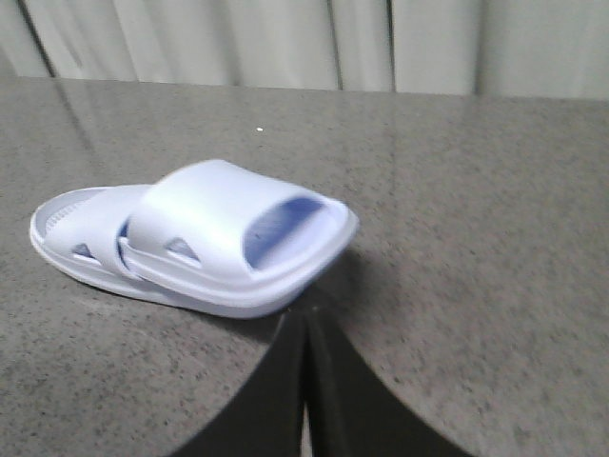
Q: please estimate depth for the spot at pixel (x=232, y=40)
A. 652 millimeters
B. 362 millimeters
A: A
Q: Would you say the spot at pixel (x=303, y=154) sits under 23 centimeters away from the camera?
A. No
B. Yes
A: A
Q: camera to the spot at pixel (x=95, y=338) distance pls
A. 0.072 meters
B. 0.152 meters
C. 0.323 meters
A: C
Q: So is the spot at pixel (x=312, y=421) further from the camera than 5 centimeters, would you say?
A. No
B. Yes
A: B
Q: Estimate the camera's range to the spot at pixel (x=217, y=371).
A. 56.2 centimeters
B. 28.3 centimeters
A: B
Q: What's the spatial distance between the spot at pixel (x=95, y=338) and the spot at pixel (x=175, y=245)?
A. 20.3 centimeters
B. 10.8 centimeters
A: B
